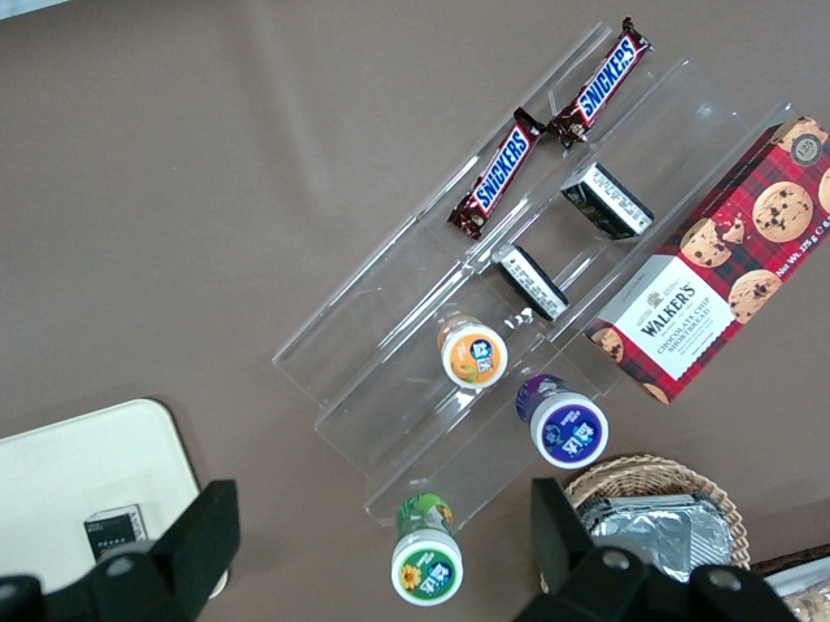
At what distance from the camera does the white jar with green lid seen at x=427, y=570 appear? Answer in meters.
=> 0.397
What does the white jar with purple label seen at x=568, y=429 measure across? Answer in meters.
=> 0.050
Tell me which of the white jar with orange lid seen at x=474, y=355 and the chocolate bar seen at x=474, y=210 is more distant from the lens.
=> chocolate bar
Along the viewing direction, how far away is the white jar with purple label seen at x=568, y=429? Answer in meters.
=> 0.370
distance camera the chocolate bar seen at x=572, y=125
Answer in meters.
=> 0.506
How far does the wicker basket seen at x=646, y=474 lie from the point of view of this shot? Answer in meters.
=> 0.566
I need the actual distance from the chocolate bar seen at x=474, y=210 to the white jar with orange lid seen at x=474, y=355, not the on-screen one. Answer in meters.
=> 0.183
